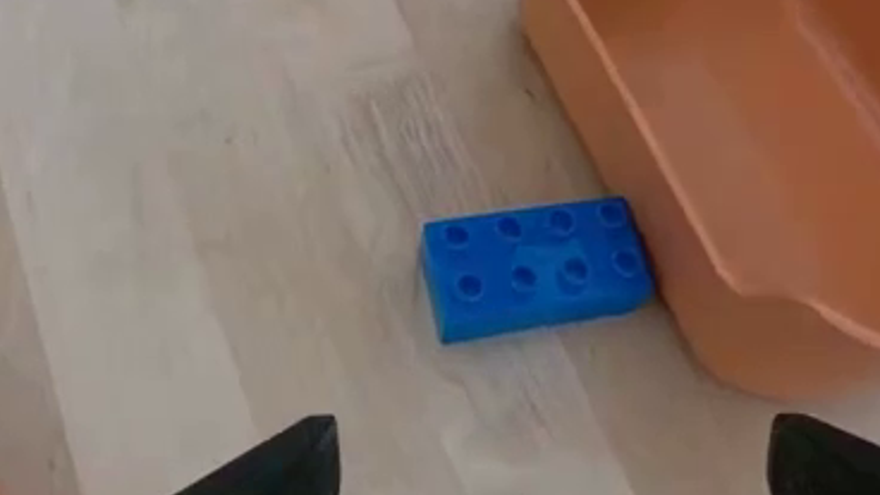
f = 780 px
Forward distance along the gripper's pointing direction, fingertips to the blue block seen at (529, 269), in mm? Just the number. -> 115
